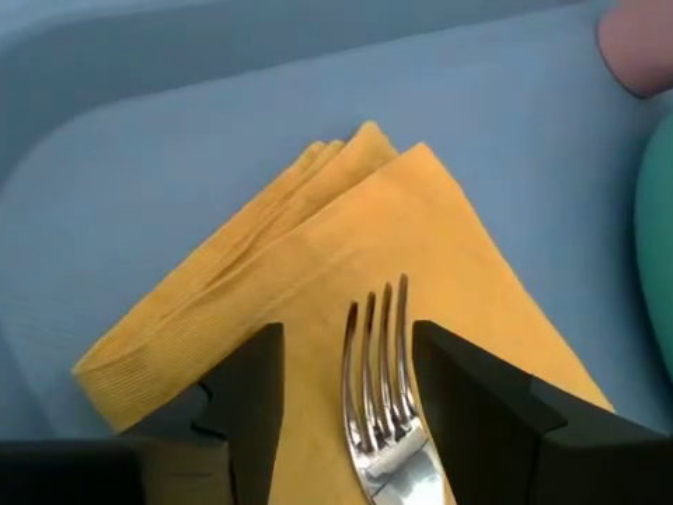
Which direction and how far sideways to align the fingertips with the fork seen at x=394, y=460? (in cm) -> right by 1.3 centimeters
